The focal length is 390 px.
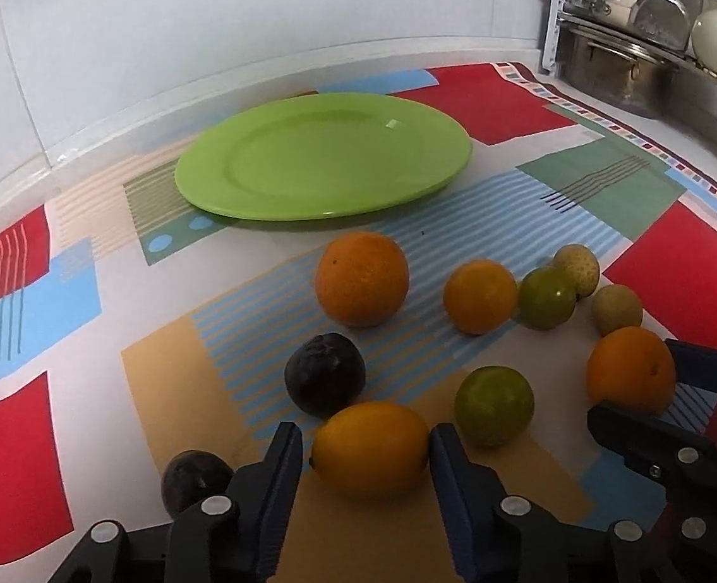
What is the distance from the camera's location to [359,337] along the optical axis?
16.7 cm

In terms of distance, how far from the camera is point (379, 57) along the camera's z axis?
15.55 inches

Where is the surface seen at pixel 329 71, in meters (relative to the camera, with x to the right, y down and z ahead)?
(-0.032, -0.241, 0.373)

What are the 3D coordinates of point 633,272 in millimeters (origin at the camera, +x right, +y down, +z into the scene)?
(167, -17, 194)

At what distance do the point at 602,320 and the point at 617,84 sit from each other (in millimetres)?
520

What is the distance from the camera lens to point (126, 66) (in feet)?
0.855

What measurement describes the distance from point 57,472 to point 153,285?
0.115m

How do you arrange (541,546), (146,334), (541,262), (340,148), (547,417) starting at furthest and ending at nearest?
(340,148)
(541,262)
(146,334)
(547,417)
(541,546)

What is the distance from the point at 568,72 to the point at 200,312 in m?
0.662

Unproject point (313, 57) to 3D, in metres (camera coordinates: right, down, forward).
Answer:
(-0.049, -0.255, 0.364)

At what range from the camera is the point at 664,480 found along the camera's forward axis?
3.10 inches

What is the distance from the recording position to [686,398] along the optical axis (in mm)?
133

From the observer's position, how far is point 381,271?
0.152 m

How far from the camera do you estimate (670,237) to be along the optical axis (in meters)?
0.222

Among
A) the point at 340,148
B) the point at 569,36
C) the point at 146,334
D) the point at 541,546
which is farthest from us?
the point at 569,36

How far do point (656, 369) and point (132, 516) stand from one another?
0.205 metres

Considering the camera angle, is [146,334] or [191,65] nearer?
[146,334]

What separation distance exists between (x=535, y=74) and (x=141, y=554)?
73.7cm

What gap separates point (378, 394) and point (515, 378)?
5.3 centimetres

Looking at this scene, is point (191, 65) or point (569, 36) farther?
point (569, 36)

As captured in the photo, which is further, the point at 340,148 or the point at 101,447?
the point at 340,148

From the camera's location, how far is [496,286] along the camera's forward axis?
0.152 m

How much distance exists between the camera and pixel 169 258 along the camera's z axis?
0.702 ft
